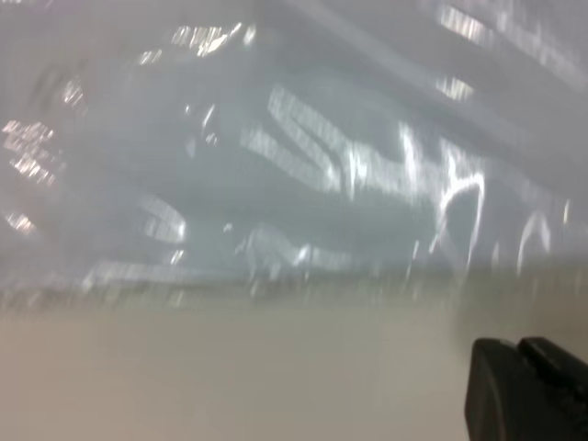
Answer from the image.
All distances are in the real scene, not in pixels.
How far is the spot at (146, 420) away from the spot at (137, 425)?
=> ~0.4 cm
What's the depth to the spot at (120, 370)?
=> Close to 17.2 cm.
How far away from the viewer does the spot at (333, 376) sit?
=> That's 15.7 cm.
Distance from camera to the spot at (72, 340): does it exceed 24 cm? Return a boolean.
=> false
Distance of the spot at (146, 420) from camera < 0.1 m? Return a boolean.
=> false
